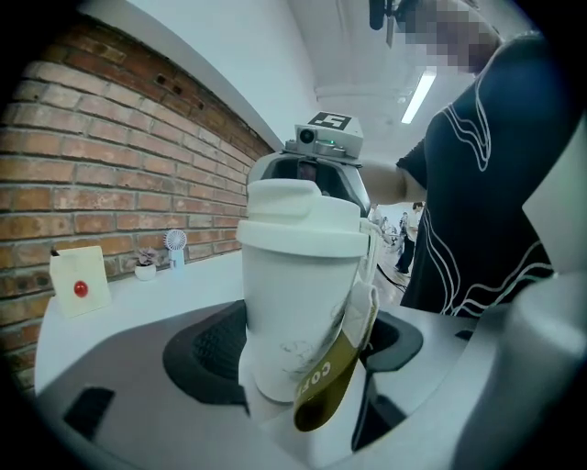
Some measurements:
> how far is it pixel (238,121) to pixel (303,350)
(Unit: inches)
~33.9 in
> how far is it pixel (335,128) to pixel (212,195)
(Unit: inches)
~21.4 in
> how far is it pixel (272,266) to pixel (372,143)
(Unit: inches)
~153.5 in
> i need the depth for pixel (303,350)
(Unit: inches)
~2.6 in
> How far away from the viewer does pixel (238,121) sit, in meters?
~0.563 m
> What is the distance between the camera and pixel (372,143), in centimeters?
~269.5 cm
